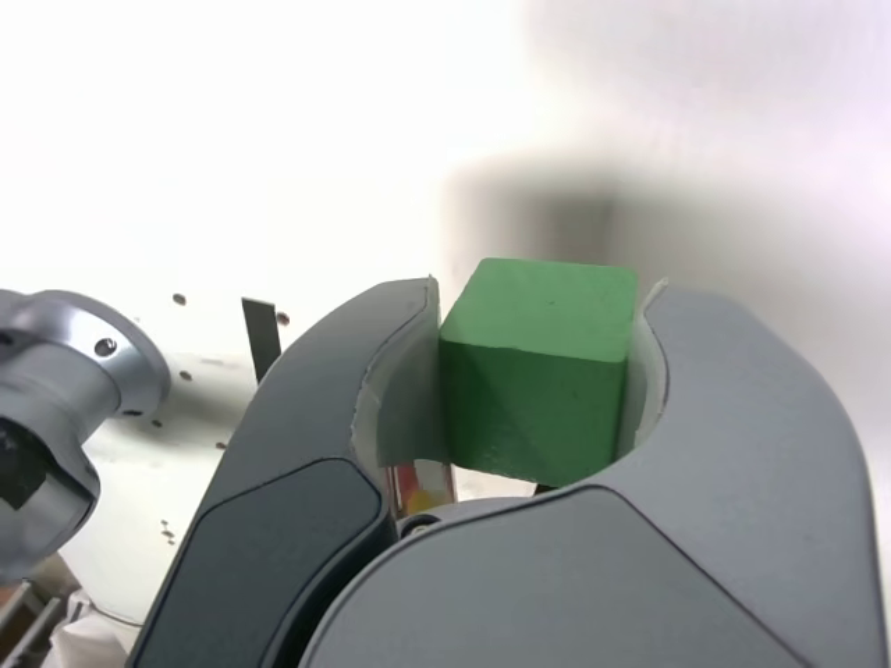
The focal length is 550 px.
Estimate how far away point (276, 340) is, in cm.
32.2
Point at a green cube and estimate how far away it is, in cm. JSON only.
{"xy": [536, 333], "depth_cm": 11.2}
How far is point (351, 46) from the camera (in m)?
0.212
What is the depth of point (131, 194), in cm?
27.7
